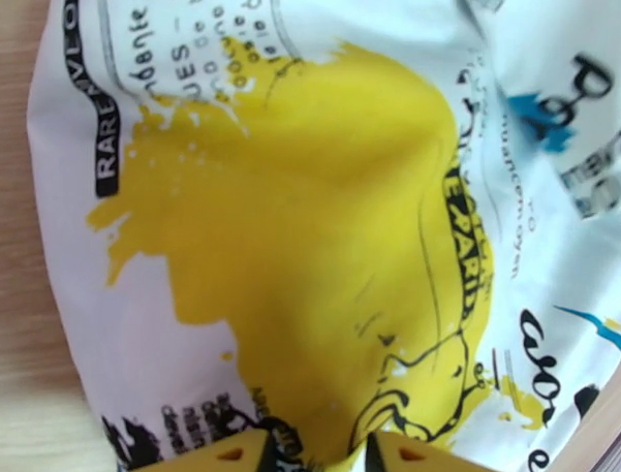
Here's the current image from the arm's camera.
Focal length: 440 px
the surface at (302, 399) distance from lens - 0.09 meters
the surface at (236, 177) distance from viewpoint - 0.09 meters
the surface at (395, 325) range from camera - 0.11 meters
Distance (the surface at (395, 325), the surface at (50, 383)) - 0.10 meters
further back: the surface at (405, 333) or the surface at (103, 317) - the surface at (405, 333)
camera-to-surface at (50, 383) distance - 0.10 meters
